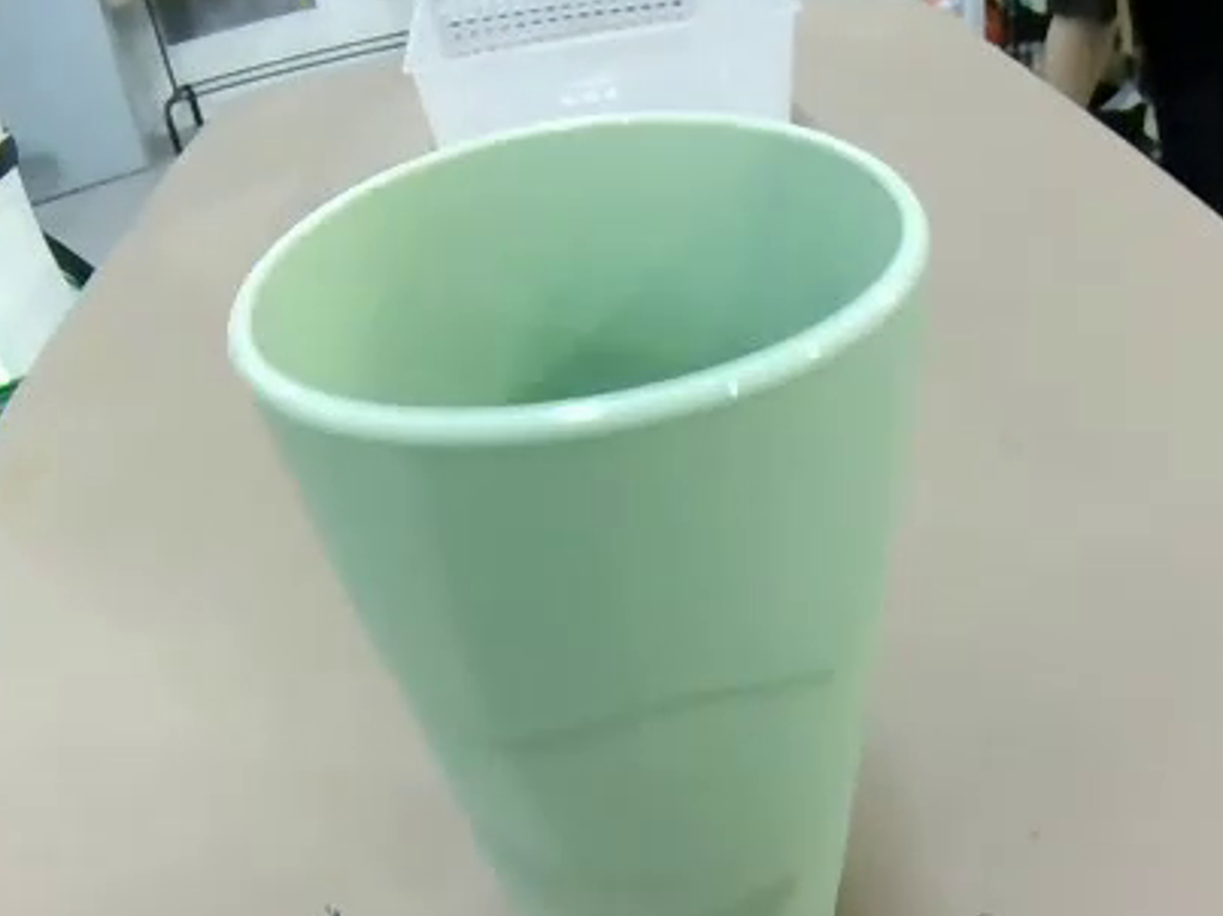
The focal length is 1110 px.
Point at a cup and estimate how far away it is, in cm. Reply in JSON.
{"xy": [608, 577], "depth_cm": 11.5}
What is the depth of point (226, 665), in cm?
31.8
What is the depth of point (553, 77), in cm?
52.0
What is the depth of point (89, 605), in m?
0.347
